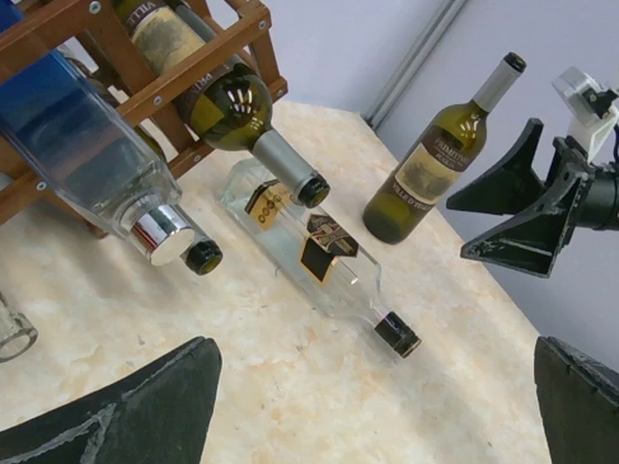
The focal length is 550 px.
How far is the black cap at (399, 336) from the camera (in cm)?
58.8
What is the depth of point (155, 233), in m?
0.334
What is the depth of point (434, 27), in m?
0.987
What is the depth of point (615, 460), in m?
0.098
